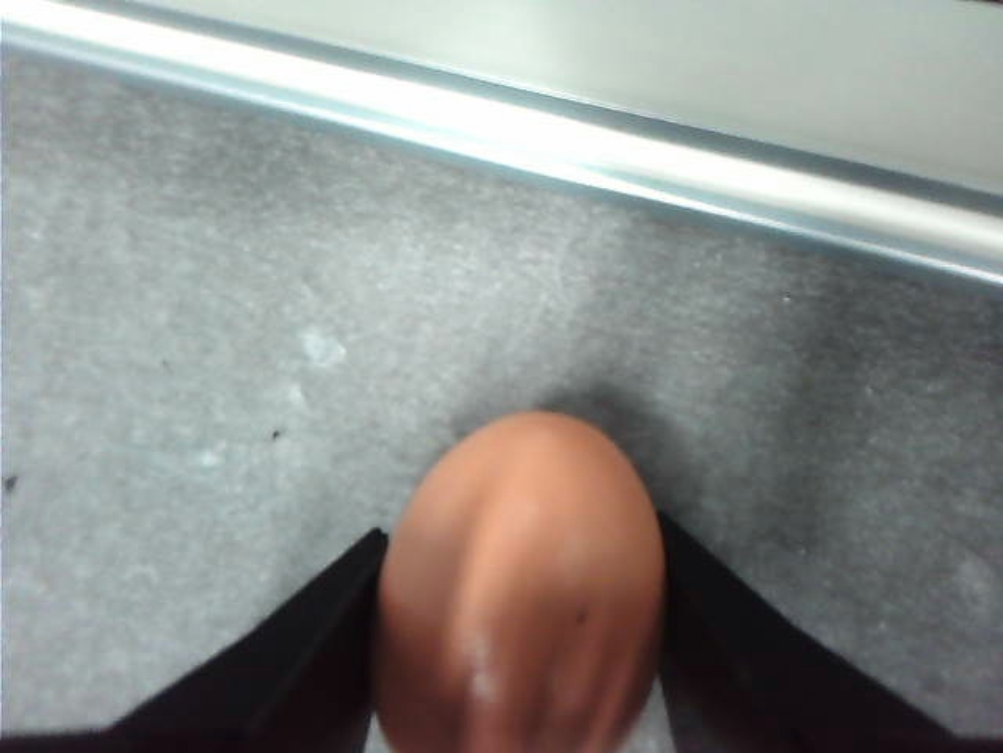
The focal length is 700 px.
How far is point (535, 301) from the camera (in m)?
0.138
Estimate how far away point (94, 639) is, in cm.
13.5
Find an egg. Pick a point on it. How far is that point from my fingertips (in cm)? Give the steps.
Where the fingertips would meet: at (519, 543), depth ≈ 12.3 cm
Egg: at (521, 603), depth ≈ 8.5 cm
Forward = object depth - fingertip depth = 8.5 - 12.3 = -3.8 cm
Right of the fingertips ≈ 0.0 cm
Down from the fingertips ≈ -0.2 cm
Straight-line distance = sqrt(forward^2 + right^2 + down^2) = sqrt((-3.8)^2 + 0.0^2 + (-0.2)^2) = 3.8 cm
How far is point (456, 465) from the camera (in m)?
0.102
